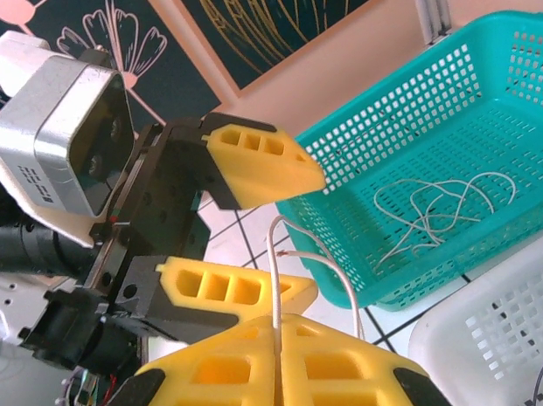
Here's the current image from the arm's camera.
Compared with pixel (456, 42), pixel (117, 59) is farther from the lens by 0.147 metres.
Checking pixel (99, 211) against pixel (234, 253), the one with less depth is pixel (99, 211).
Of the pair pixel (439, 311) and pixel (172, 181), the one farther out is pixel (439, 311).
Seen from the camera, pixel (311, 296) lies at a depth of 0.145 metres.
